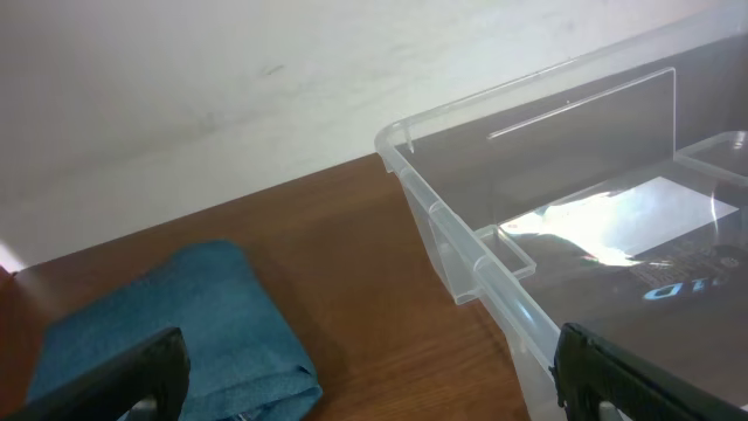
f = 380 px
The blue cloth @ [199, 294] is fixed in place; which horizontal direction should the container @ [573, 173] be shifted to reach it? Left
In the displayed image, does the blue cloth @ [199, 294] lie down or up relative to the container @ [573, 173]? Down
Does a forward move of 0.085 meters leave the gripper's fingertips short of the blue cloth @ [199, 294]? Yes
